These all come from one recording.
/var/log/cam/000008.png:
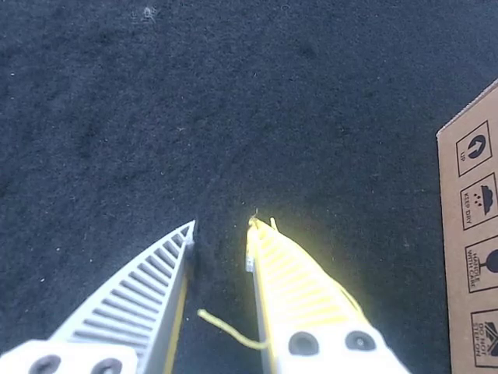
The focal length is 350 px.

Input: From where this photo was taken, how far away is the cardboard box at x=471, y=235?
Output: approx. 17.9cm
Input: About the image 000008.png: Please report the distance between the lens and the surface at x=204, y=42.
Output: approx. 23.3cm
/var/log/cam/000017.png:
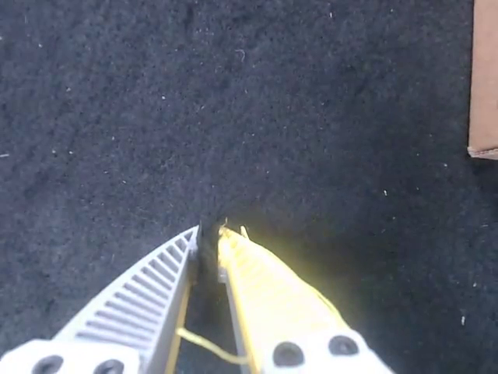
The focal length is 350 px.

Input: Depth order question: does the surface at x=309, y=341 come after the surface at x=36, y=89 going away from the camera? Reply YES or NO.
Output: NO
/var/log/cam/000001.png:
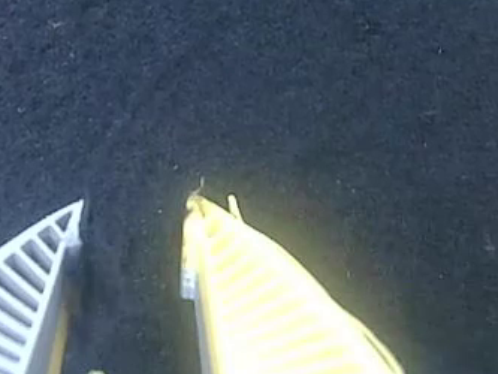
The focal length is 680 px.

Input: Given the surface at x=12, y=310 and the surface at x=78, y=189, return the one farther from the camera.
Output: the surface at x=78, y=189
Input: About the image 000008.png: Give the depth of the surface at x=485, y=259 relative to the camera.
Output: approx. 16.6cm
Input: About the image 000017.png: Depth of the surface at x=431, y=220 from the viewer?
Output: approx. 15.0cm
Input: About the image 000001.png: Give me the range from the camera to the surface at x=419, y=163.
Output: approx. 20.8cm
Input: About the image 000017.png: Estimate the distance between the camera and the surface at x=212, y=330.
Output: approx. 13.3cm
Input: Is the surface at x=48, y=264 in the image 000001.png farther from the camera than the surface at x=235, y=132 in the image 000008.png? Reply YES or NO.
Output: NO
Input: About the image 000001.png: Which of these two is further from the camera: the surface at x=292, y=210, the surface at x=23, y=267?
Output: the surface at x=292, y=210
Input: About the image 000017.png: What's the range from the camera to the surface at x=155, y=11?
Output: approx. 14.4cm
